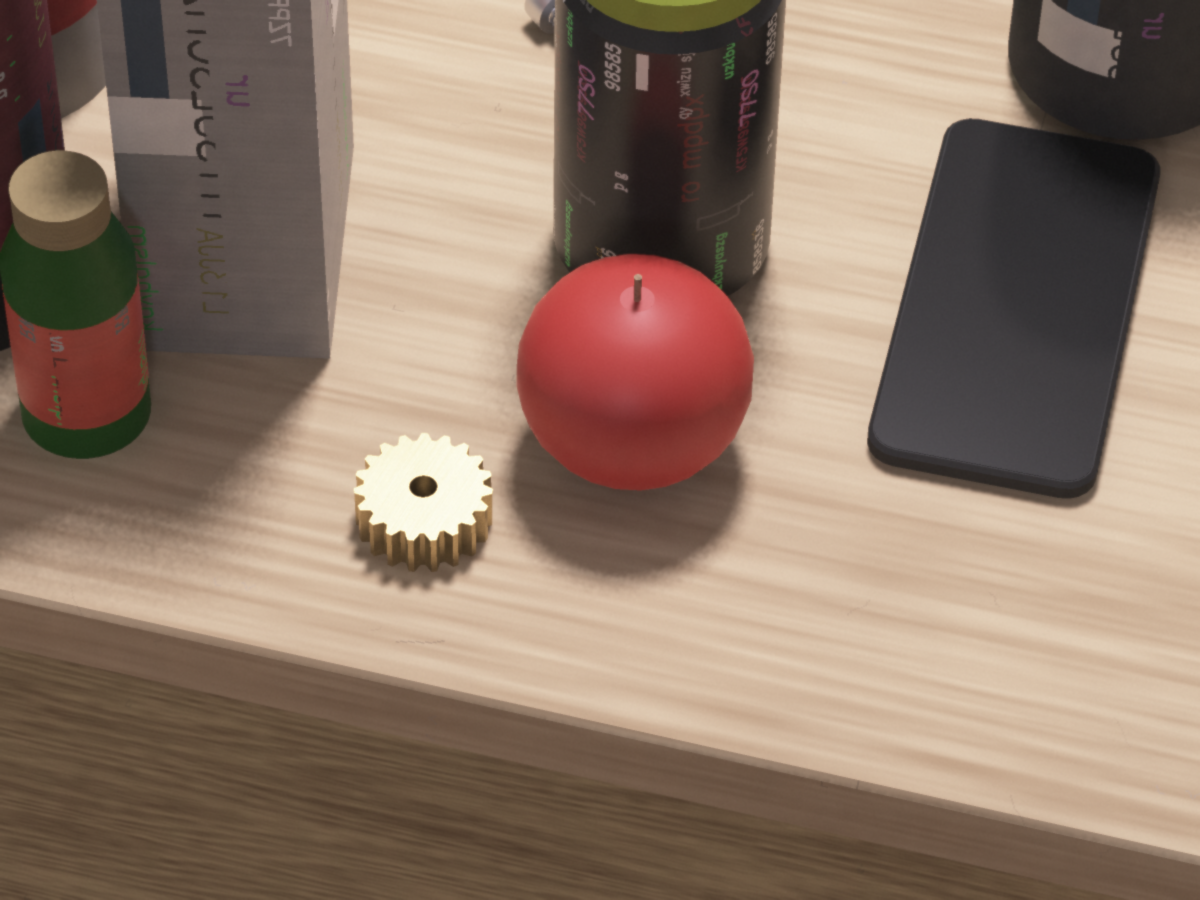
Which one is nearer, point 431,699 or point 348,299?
point 431,699

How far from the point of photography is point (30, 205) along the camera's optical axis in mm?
1281

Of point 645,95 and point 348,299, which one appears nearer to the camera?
point 645,95

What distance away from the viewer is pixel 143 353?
1.34 m

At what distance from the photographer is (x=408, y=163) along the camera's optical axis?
4.722 ft

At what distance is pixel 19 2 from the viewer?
4.218 ft

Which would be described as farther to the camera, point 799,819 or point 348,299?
point 348,299

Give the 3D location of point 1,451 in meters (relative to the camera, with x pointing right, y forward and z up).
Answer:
(-0.193, 1.356, 0.000)

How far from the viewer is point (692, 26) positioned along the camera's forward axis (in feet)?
4.24

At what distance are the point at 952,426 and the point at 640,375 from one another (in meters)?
0.12

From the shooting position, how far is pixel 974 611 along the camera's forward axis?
1.32m

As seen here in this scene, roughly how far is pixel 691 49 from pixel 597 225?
3.60 inches

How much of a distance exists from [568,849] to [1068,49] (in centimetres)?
77.1

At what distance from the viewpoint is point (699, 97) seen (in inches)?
51.71

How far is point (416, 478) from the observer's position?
1331 millimetres

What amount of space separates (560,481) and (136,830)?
79.9 cm

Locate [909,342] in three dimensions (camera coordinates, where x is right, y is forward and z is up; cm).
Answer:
(10.1, 138.0, 3.5)
